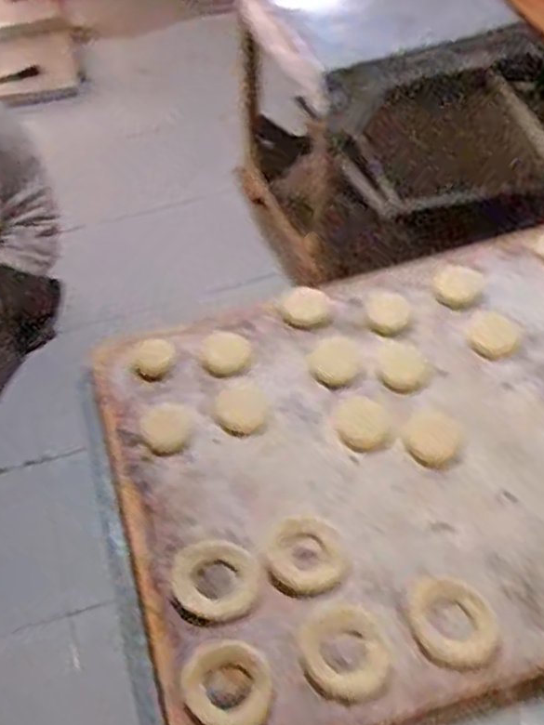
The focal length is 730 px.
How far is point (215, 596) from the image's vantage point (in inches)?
22.85

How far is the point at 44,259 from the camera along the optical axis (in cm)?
193.4

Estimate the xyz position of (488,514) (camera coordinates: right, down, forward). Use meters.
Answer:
(0.185, 0.131, 0.623)

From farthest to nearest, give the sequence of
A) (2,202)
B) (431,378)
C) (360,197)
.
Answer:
(360,197), (2,202), (431,378)

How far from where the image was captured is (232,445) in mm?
669

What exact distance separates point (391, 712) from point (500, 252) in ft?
1.62

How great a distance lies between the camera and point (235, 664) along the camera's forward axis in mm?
544

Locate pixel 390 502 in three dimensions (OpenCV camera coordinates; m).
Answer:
(0.103, 0.123, 0.635)

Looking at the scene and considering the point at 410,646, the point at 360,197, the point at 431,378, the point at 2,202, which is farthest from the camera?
the point at 360,197

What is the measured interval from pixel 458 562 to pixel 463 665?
84 millimetres

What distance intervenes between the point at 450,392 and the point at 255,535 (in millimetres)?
236

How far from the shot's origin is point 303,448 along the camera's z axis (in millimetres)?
674

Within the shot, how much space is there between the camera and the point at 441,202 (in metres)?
1.98

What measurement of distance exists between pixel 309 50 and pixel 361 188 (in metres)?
0.36

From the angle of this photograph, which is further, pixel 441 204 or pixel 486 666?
pixel 441 204

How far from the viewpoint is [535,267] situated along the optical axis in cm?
79.0

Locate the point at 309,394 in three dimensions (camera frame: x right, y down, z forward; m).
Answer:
(0.036, 0.032, 0.709)

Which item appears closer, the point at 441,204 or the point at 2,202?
the point at 2,202

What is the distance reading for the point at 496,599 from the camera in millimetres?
580

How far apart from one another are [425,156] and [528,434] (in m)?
1.37

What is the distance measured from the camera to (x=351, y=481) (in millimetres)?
649

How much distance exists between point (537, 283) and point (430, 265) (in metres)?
0.11

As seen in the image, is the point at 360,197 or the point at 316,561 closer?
the point at 316,561
